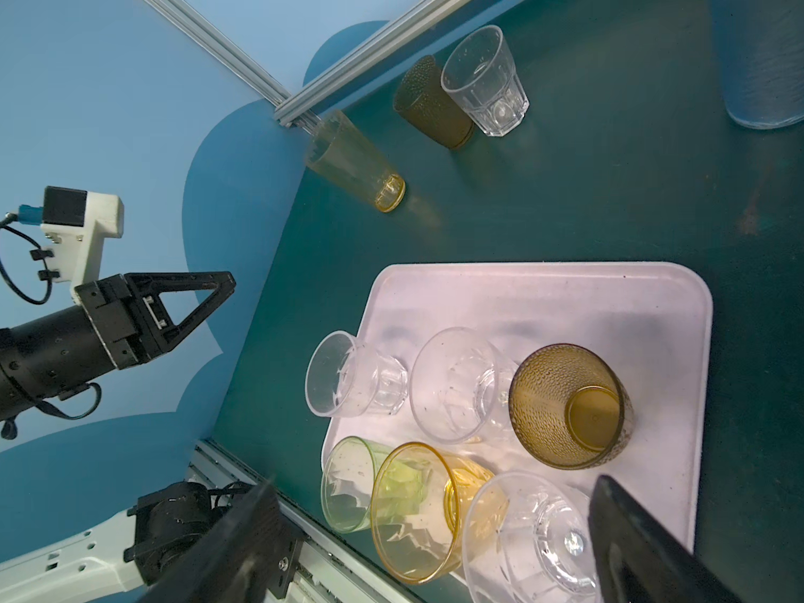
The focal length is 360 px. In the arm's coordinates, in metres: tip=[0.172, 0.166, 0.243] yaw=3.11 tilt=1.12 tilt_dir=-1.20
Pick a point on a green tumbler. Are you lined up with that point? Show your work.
Green tumbler: pixel (349, 481)
Going straight down, the gripper lands at: (629, 500)
Error right in the picture ~ -0.225 m
Error up in the picture ~ 0.017 m
Picture right, in the arm's axes = (cos(yaw), sin(yaw)) = (cos(3.11), sin(3.11)) = (-1.000, 0.032)
Picture up, in the arm's axes = (-sin(yaw), cos(yaw)) = (-0.032, -1.000)
Move = error right * picture right + error up * picture up = -0.225 * (-1.000, 0.032) + 0.017 * (-0.032, -1.000) = (0.224, -0.024) m
Target = tip + move = (0.172, 0.166) + (0.224, -0.024) = (0.396, 0.142) m
Distance to move = sqrt(0.224**2 + (-0.024)**2) = 0.225 m
Lined up (within 0.02 m)? 0.225 >= 0.02, so no
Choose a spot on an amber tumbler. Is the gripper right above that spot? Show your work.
Amber tumbler: pixel (426, 514)
Going straight down, the gripper lands at: (629, 500)
Error right in the picture ~ -0.153 m
Error up in the picture ~ -0.009 m
Picture right, in the arm's axes = (cos(yaw), sin(yaw)) = (cos(3.11), sin(3.11)) = (-1.000, 0.032)
Picture up, in the arm's axes = (-sin(yaw), cos(yaw)) = (-0.032, -1.000)
Move = error right * picture right + error up * picture up = -0.153 * (-1.000, 0.032) + (-0.009) * (-0.032, -1.000) = (0.153, 0.004) m
Target = tip + move = (0.172, 0.166) + (0.153, 0.004) = (0.325, 0.170) m
Distance to move = sqrt(0.153**2 + 0.004**2) = 0.153 m
Lined up (within 0.02 m)? 0.153 >= 0.02, so no
